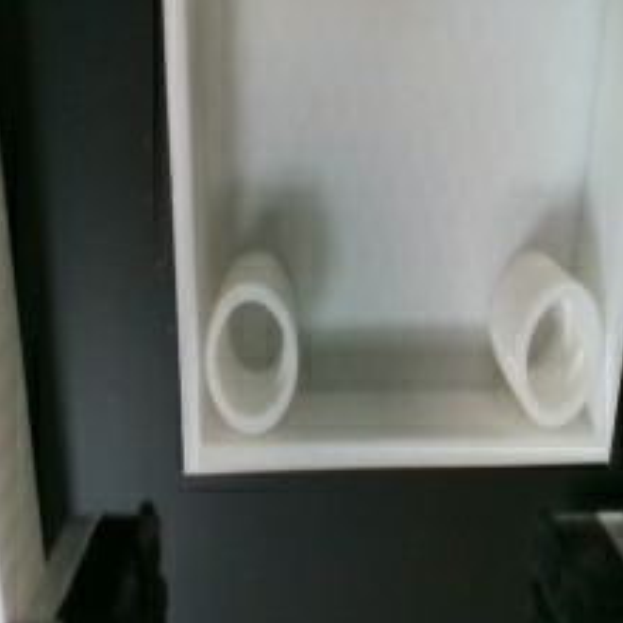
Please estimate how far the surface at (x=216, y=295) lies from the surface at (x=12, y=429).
About 3.1 inches
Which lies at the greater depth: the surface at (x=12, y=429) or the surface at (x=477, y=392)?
The surface at (x=477, y=392)
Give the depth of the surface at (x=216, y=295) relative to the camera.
About 7.0 inches
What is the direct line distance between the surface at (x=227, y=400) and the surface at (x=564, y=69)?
About 5.8 inches
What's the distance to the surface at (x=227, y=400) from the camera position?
About 6.3 inches
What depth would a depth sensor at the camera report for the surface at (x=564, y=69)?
About 6.8 inches
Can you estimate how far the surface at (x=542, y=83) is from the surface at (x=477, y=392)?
About 2.9 inches
